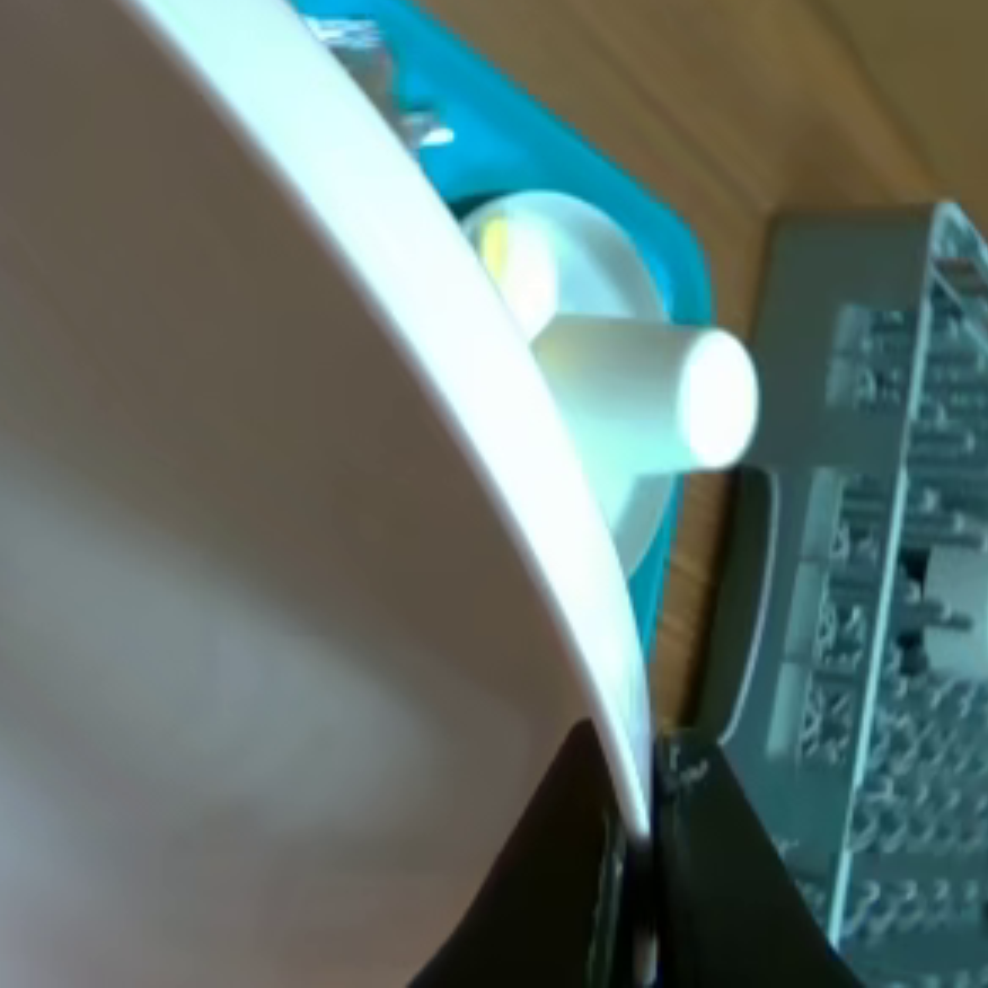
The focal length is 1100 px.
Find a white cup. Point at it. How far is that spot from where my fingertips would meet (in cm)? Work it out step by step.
Where the fingertips would meet: at (628, 771), depth ≈ 9.5 cm
White cup: at (654, 380), depth ≈ 44.1 cm
Ahead = object depth − fingertip depth = 44.1 − 9.5 = 34.6 cm
Right of the fingertips ≈ 0.7 cm
Down from the fingertips ≈ -3.4 cm
Straight-line distance = √(ahead² + right² + down²) = √(34.6² + 0.7² + (-3.4)²) = 34.8 cm
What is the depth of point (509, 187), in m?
0.47
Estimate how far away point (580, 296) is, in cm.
50.7
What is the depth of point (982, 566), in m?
0.72
